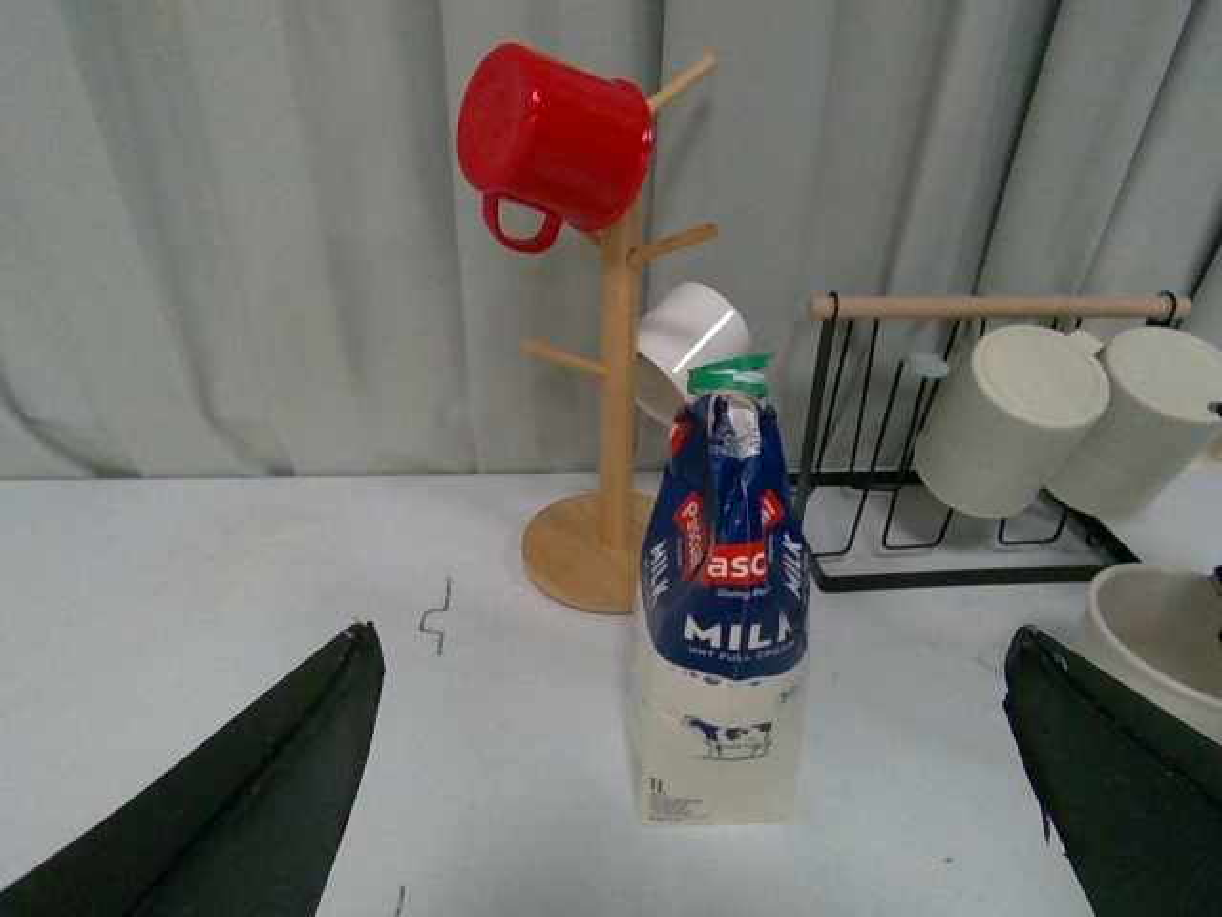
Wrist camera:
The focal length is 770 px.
For a grab at the centre of this view, which way should the robot correct to get the cup, left or right?
Right
If I want to set a napkin beside the wooden mug tree on the side away from the cup, which side of the wooden mug tree is that in the image, left or right?
Left
Looking from the bottom of the picture upward, is the red mug seen earlier than the cup?
No
A rangefinder aimed at the wooden mug tree accidentally measured the red mug instead. Is the resulting reading for the wooden mug tree too low or too high?
Too low
With one ping from a sonar on the camera, would it pick up the echo off the red mug before the one off the wooden mug tree?
Yes
